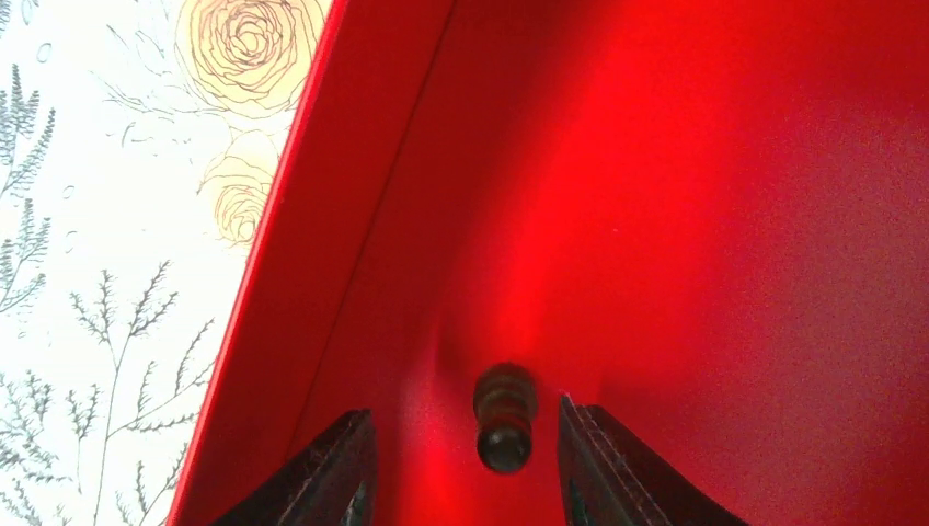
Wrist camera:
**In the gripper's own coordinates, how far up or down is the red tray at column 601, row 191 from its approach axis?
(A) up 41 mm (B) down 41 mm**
A

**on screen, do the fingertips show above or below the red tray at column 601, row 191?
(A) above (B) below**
B

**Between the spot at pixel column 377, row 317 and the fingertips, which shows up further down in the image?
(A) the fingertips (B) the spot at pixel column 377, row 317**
A

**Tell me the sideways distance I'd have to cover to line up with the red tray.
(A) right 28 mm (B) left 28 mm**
A

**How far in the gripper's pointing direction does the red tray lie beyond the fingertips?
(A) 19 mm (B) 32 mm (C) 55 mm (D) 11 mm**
B

